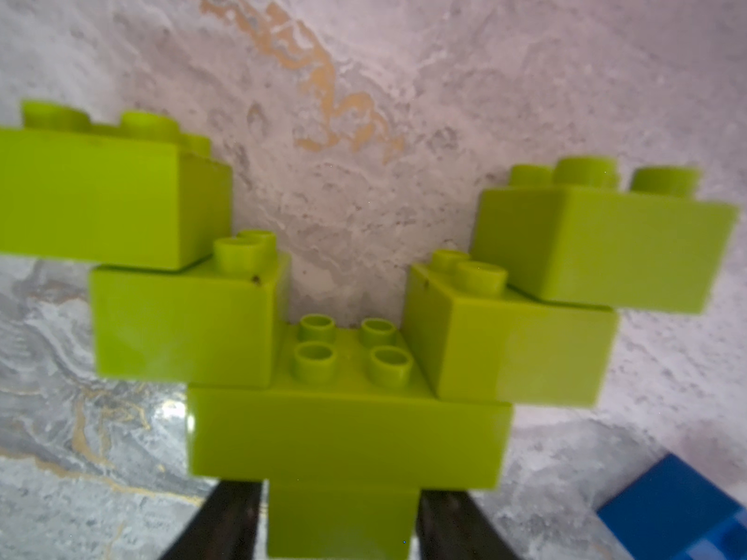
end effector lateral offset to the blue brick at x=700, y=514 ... Right: 4.2 in.
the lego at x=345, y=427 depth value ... 2.4 in.
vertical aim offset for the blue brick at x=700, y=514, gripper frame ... Down: 0.4 in.
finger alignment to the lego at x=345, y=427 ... Right: 0.1 in and up: 1.4 in.
